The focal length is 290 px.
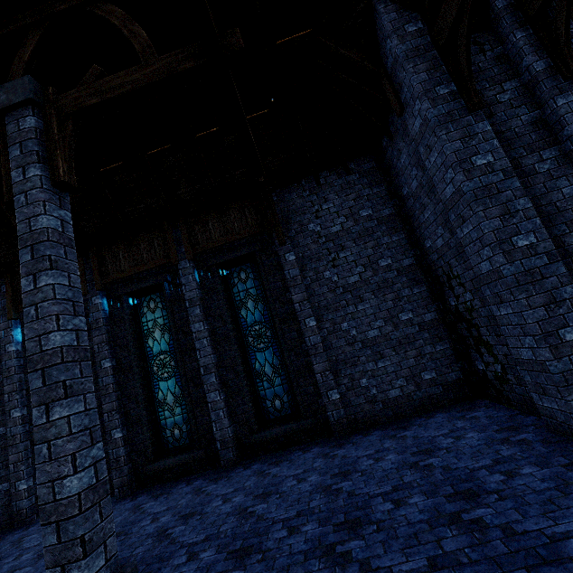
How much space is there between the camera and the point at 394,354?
7.48 meters

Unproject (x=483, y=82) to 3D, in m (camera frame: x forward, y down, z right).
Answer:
(5.39, -3.77, 3.66)

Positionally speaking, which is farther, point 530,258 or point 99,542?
point 530,258

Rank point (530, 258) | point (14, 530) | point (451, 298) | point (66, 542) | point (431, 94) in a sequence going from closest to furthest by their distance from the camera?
point (66, 542) → point (530, 258) → point (431, 94) → point (451, 298) → point (14, 530)

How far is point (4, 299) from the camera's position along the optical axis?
30.0 feet

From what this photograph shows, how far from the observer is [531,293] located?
4.32 m

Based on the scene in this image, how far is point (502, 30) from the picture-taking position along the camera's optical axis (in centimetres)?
536

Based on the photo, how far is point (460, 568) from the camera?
105 inches

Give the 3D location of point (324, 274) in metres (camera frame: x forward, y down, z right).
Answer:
(8.11, -0.34, 1.08)

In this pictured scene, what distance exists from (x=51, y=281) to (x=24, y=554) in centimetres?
640

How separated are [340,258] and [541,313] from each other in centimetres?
463

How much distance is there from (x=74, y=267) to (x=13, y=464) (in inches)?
320

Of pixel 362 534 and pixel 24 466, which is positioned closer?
pixel 362 534

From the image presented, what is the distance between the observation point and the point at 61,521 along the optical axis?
3.05 m

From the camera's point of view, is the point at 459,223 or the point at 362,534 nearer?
the point at 362,534

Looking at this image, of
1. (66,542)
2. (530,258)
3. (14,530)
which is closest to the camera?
(66,542)

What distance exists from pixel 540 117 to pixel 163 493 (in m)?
11.1

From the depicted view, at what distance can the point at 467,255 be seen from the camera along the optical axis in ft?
17.3

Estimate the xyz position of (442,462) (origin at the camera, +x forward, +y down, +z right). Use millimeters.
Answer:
(4610, 2807, 2487)

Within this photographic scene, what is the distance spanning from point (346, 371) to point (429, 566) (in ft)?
15.7

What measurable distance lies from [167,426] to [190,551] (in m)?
4.51

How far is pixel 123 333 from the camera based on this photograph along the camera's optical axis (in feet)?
28.6

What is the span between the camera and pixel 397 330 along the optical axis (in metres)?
7.59
